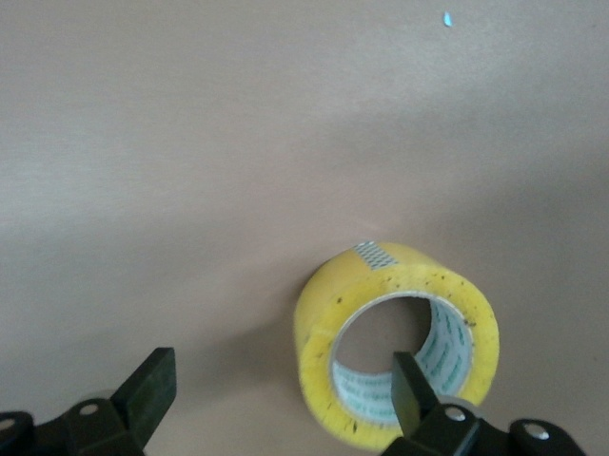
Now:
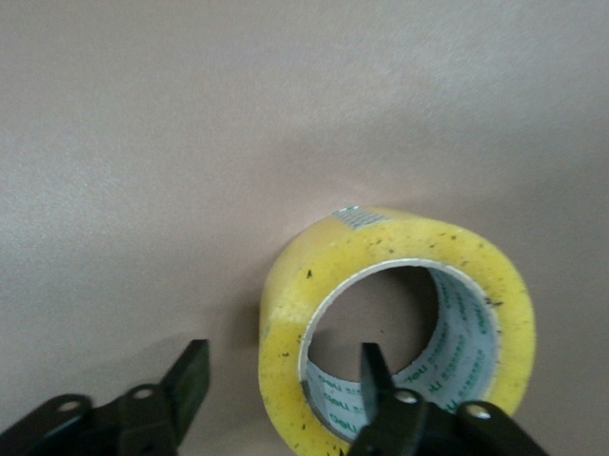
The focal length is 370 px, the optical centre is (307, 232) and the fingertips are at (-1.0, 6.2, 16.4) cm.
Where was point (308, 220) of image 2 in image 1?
[334, 251]
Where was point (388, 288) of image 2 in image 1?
[394, 307]
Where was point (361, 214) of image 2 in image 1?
[376, 252]
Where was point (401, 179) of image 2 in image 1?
[407, 221]
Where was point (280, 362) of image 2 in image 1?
[315, 361]
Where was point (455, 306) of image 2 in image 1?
[443, 321]
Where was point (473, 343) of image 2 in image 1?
[454, 350]
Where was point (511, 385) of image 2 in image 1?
[480, 382]
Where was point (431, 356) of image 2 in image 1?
[423, 357]
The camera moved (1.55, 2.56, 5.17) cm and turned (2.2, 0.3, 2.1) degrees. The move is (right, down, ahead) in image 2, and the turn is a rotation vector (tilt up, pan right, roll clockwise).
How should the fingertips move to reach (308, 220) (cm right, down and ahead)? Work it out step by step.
Same point in image 1: (334, 251)
Lens distortion: small
With the camera's turn undone = (334, 251) rotated by (-2.2, -0.3, -2.1) degrees = (333, 264)
Disparity in y = 264 - 220 = 44 px
Pixels from centre = 264 - 232 = 32 px
Depth = (focal length * move down - pixels from centre * move ahead) / disparity = (370 * 2.56 - 32 * 5.17) / 44 = (947.2 - 165.44) / 44 = 781.76 / 44 = 17.8 cm
Right of the camera = (x - centre x) * depth / focal length = (308 - 307) * 17.8 / 370 = 0.0 cm
Down from the camera = (y - centre y) * depth / focal length = (220 - 232) * 17.8 / 370 = -0.6 cm
Offset = (right, down, depth) - fingertips = (0.0, -0.6, 17.8) - (-1.0, 6.2, 16.4) = (1.0, -6.8, 1.4) cm
Between the fingers? no
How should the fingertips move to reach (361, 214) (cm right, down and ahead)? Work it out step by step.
Same point in image 1: (376, 252)
Lens distortion: small
With the camera's turn undone = (376, 252) rotated by (-2.2, -0.3, -2.1) degrees = (375, 264)
Disparity in y = 264 - 214 = 50 px
Pixels from centre = 264 - 232 = 32 px
Depth = (focal length * move down - pixels from centre * move ahead) / disparity = (370 * 2.56 - 32 * 5.17) / 50 = (947.2 - 165.44) / 50 = 781.76 / 50 = 15.6 cm
Right of the camera = (x - centre x) * depth / focal length = (361 - 307) * 15.6 / 370 = 2.3 cm
Down from the camera = (y - centre y) * depth / focal length = (214 - 232) * 15.6 / 370 = -0.8 cm
Offset = (right, down, depth) - fingertips = (2.3, -0.8, 15.6) - (-1.0, 6.2, 16.4) = (3.3, -7.0, -0.8) cm
Between the fingers? no
